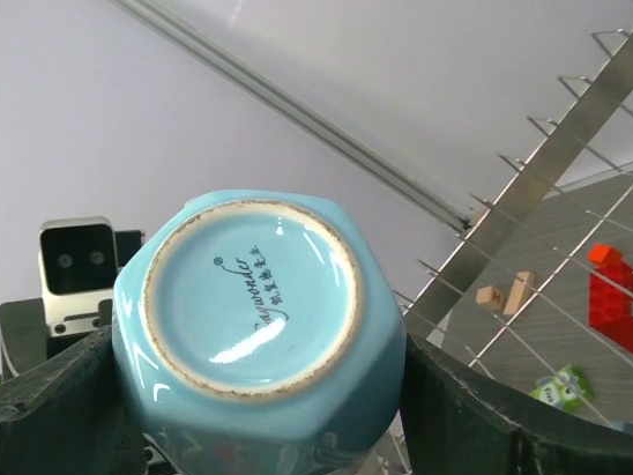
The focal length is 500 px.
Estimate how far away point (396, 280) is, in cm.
99.1
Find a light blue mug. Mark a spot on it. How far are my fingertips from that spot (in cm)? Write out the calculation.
Where the fingertips would meet: at (262, 344), depth ≈ 14.9 cm
Light blue mug: at (259, 328), depth ≈ 10.4 cm
Ahead = object depth − fingertip depth = 10.4 − 14.9 = -4.5 cm
Right of the fingertips ≈ 0.0 cm
Down from the fingertips ≈ -0.9 cm
Total distance = √(ahead² + right² + down²) = √((-4.5)² + 0.0² + (-0.9)²) = 4.6 cm
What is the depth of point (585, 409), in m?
0.612
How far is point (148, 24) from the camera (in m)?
0.850
